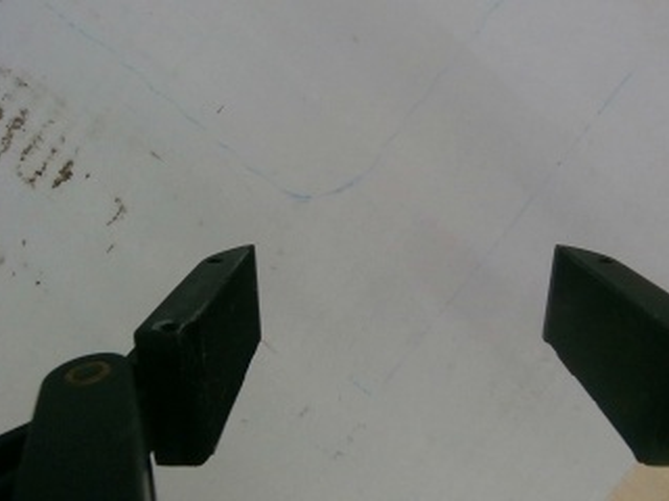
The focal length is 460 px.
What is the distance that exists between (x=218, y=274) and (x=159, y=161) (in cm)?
16.3

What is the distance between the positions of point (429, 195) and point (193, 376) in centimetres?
16.8

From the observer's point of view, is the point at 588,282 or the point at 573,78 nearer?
the point at 588,282

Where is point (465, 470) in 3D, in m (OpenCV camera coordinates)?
(0.064, 0.108, 0.219)

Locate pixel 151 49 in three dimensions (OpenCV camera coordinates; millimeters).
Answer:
(-90, -100, 230)

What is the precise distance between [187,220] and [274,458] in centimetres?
12.6

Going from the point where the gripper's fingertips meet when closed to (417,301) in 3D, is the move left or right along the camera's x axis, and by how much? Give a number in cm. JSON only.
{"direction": "right", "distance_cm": 2.5}

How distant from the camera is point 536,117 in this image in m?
0.213

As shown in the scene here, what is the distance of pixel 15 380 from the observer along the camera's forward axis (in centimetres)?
24.0

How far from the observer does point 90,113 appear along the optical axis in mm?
233

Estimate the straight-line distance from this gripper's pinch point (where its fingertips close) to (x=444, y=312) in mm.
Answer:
116

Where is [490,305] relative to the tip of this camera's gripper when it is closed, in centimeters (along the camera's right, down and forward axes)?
(6.0, 2.0, 10.5)

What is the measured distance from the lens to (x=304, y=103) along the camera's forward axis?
22.3 centimetres

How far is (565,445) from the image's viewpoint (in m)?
0.214

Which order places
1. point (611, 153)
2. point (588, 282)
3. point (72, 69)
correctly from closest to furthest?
point (588, 282) → point (611, 153) → point (72, 69)

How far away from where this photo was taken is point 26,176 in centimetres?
23.7

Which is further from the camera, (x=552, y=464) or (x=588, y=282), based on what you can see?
(x=552, y=464)

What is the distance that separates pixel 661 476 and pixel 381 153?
208mm

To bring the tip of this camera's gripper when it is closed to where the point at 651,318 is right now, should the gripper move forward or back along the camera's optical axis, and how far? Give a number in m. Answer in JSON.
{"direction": "back", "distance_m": 0.042}

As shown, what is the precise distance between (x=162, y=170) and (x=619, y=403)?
216 millimetres

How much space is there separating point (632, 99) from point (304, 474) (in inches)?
9.60

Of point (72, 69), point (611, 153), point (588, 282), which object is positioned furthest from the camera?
point (72, 69)

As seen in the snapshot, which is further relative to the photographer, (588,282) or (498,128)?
(498,128)

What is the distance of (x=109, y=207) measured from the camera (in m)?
0.233

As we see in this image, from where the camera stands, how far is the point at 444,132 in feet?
0.713

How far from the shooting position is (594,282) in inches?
3.33

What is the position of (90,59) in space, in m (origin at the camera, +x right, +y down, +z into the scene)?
(-0.121, -0.096, 0.233)
